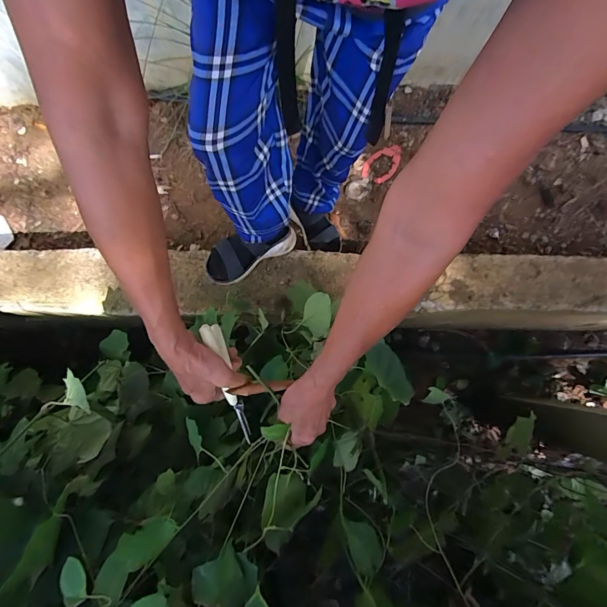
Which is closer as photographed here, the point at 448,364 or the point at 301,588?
the point at 301,588

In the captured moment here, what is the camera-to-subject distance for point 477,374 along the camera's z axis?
126.6cm

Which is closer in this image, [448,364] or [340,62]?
[340,62]

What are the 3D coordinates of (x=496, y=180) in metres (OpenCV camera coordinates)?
(0.121, -0.077, 0.222)

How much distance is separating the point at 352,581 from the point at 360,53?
2.294ft

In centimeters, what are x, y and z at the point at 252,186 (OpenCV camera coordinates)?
(-8.6, -19.6, 59.7)

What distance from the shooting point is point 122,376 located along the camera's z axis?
77.4cm

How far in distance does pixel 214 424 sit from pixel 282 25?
59.1 centimetres

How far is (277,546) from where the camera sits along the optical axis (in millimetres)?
433

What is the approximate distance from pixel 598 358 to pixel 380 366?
1.262 m

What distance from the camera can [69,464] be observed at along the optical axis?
610mm

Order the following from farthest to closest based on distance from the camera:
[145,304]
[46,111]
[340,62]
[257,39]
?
[340,62]
[257,39]
[145,304]
[46,111]

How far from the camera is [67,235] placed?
1.100 meters

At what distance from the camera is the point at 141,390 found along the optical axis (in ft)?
2.333

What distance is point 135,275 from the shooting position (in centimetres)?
30.7

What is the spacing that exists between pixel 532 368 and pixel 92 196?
1.518 meters

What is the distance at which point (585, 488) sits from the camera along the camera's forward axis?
0.718 meters

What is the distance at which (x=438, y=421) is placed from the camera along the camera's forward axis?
128.7 cm

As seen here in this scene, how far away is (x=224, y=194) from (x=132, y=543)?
0.478 meters

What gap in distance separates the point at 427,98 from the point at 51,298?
47.68 inches

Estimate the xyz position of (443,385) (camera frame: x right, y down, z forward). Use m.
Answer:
(0.495, 0.290, 1.256)

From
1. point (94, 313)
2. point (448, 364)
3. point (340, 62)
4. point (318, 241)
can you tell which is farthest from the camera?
point (448, 364)

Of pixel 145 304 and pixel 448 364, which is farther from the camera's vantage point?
pixel 448 364
